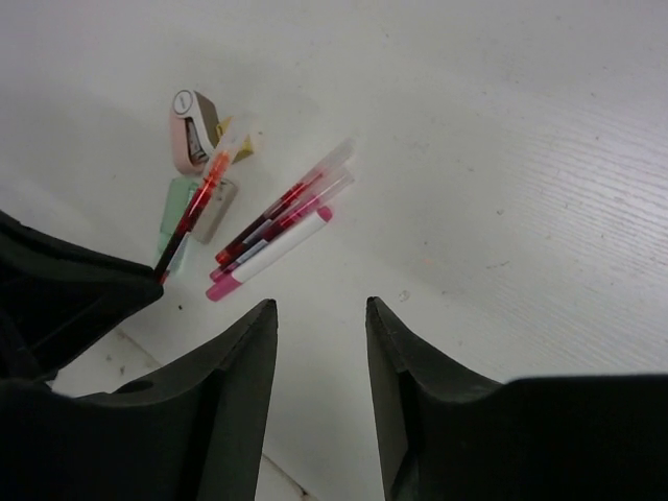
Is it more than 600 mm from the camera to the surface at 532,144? No
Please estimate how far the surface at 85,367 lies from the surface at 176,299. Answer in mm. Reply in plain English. Measured in 3D, the distance from the surface at 85,367 to the surface at 176,299 is 126 mm.
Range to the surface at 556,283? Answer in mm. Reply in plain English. The picture puts the surface at 556,283 at a depth of 251 mm.
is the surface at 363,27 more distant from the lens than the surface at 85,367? No
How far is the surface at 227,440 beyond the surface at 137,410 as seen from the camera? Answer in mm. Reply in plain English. With the surface at 137,410 set to zero depth, the surface at 227,440 sits at 35 mm.
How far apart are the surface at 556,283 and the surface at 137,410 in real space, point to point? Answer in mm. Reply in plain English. Straight-line distance, the surface at 556,283 to the surface at 137,410: 259 mm.
